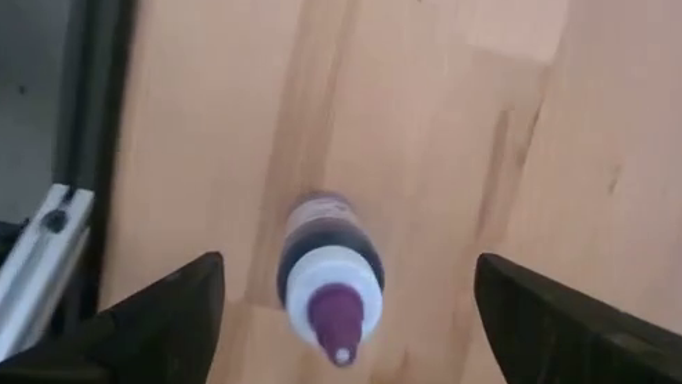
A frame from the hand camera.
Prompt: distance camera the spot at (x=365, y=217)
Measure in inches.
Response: Its depth is about 8.4 in.

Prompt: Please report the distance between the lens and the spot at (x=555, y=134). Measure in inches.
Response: That's 8.4 in.

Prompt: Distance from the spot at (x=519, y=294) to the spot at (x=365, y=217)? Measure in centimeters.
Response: Looks like 13.2 cm.

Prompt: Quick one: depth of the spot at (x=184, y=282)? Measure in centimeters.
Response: Somewhere near 8.5 cm.

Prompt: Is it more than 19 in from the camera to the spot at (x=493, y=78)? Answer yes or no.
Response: no

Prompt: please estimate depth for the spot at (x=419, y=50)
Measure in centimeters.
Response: It's roughly 20.4 cm from the lens.

